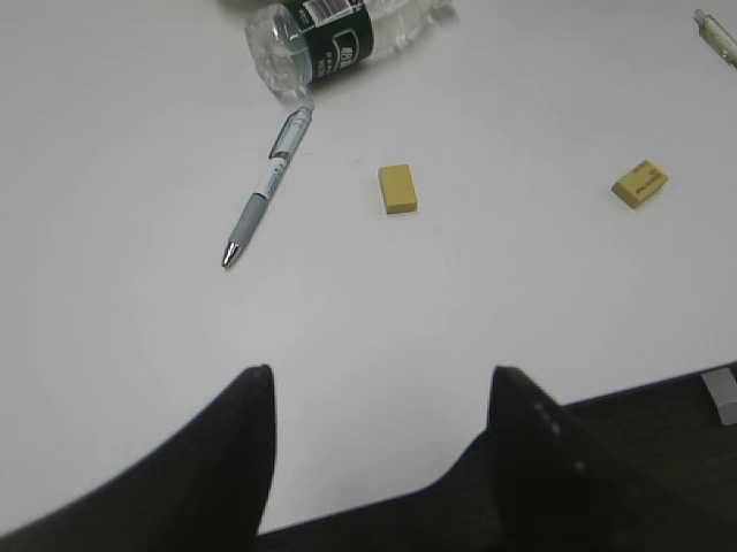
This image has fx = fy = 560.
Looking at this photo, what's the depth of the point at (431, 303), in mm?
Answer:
359
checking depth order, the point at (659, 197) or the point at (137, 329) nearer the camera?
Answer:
point at (137, 329)
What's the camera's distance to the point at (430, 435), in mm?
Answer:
321
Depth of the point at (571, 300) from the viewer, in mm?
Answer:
364
